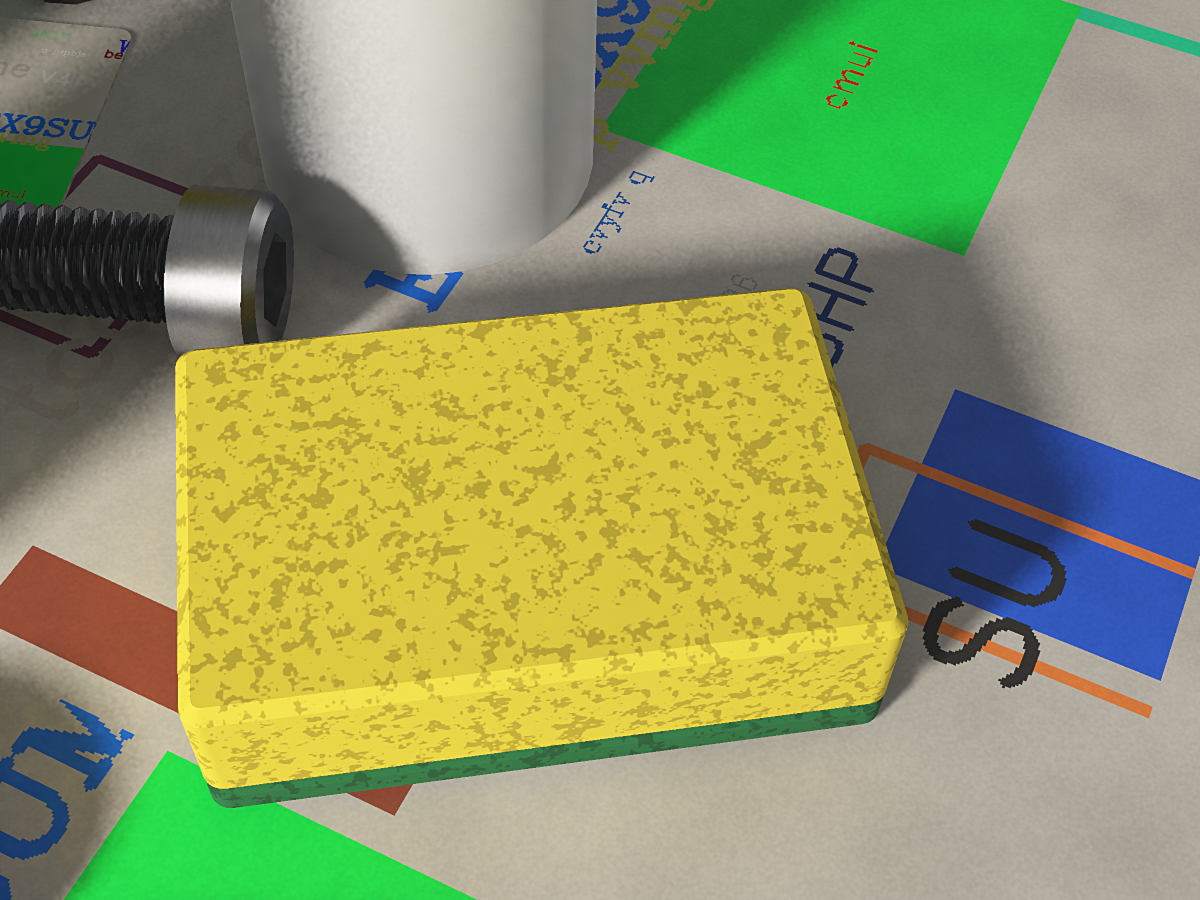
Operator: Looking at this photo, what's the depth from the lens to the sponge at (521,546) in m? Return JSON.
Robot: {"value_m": 0.245}
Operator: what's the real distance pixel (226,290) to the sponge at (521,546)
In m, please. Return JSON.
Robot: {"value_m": 0.074}
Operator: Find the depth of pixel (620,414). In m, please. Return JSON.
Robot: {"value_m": 0.260}
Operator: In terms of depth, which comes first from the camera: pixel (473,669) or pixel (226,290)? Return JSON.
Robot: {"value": "pixel (473,669)"}
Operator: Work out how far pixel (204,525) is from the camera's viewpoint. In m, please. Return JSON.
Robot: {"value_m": 0.246}
